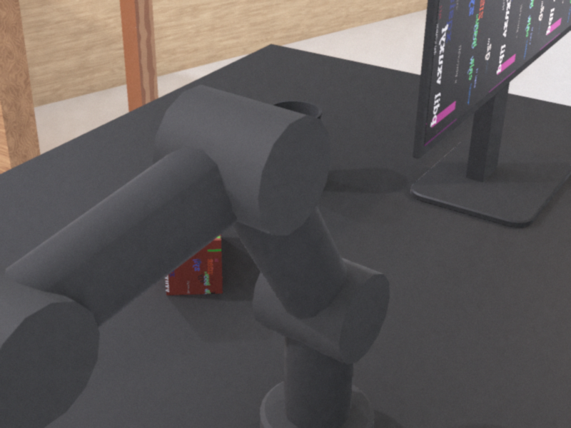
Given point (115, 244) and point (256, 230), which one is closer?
point (115, 244)

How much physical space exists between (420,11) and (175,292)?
4415 mm

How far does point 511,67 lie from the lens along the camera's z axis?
1099 mm

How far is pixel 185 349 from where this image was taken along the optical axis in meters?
0.86

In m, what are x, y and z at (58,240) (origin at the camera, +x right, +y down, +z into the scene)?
(-0.127, 0.015, 0.473)

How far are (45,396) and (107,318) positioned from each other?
0.06 meters

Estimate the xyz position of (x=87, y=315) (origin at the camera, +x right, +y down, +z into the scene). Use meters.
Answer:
(-0.108, 0.056, 0.464)

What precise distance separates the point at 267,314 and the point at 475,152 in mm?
585

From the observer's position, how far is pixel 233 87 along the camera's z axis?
4.933ft

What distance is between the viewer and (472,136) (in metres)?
1.15

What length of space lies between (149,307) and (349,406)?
0.29m

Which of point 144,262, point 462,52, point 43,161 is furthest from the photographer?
point 43,161

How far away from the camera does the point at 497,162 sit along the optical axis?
1.20 meters

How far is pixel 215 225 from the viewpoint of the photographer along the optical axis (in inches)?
19.62

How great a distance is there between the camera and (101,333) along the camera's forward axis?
34.53 inches

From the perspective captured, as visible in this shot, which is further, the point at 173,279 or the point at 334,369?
the point at 173,279

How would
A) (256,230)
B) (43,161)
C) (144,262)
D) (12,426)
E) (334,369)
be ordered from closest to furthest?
(12,426) < (144,262) < (256,230) < (334,369) < (43,161)

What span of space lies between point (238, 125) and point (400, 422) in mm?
388

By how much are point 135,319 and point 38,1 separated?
9.539 feet

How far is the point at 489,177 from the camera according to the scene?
1.18m

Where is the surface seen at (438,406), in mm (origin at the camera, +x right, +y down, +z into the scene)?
(142, 179, 788)

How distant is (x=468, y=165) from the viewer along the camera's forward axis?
117.0 cm

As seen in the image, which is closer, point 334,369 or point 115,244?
point 115,244
